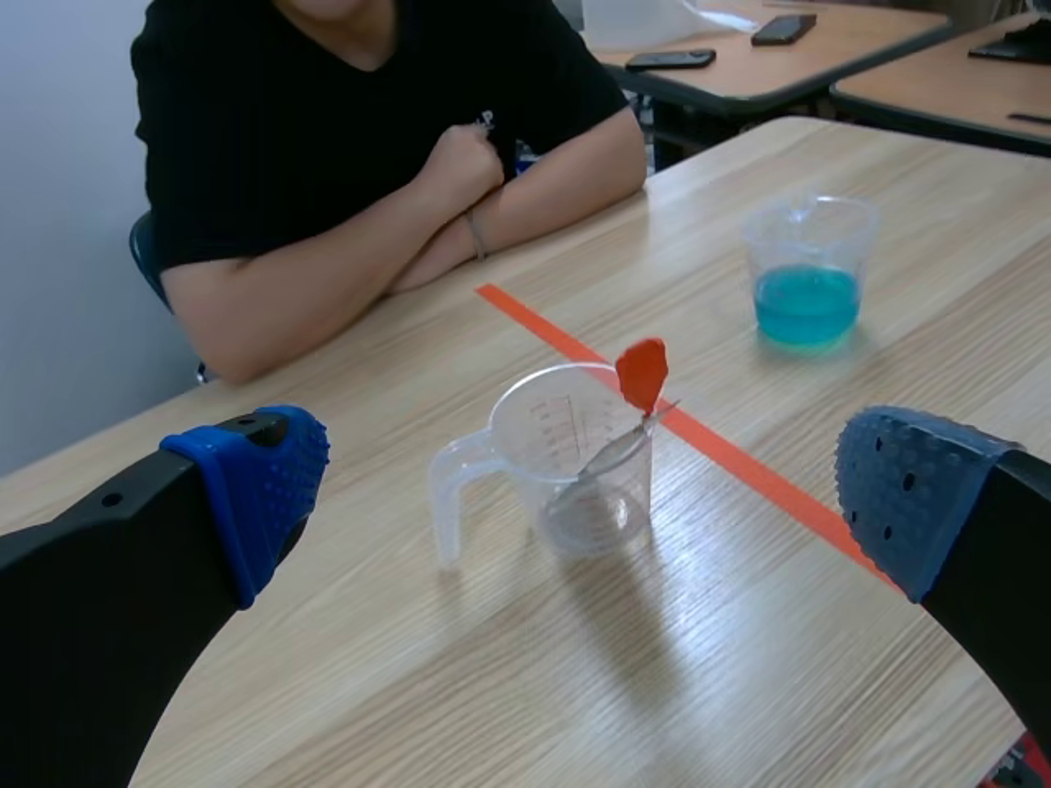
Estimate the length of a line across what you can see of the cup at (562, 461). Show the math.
Real span: about 12.2 cm
Endpoints: (431, 469), (650, 456)
Span in pixels = sqrt((650 - 431)^2 + (469 - 456)^2) = 219 px
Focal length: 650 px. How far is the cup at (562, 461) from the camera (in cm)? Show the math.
Distance from the camera = focal length * real span / span in pixels = 650 * 12.2 / 219 = 36.2 cm
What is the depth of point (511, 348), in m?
0.567
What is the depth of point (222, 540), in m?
0.090
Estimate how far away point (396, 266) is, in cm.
63.8
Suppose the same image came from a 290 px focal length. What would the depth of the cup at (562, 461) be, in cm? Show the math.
Distance from the camera = focal length * real span / span in pixels = 290 * 12.2 / 219 = 16.2 cm
